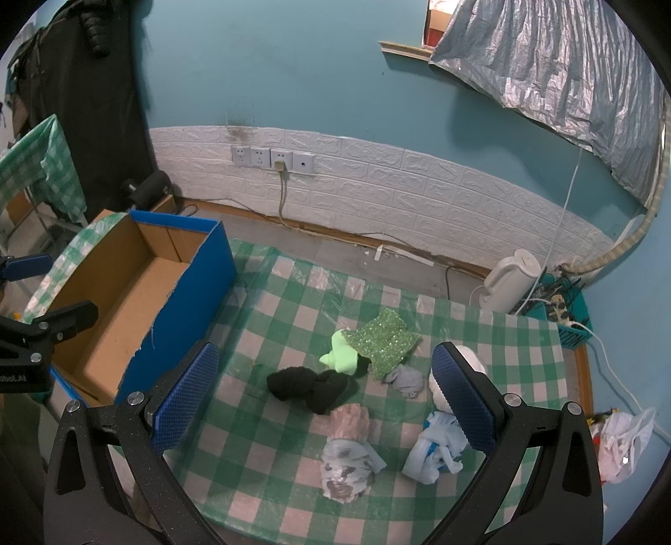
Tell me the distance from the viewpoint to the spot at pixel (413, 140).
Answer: 66.4 centimetres
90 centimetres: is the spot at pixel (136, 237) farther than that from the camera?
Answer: no
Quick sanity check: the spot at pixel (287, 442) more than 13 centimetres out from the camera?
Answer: yes
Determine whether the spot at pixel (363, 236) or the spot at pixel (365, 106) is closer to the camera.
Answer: the spot at pixel (365, 106)
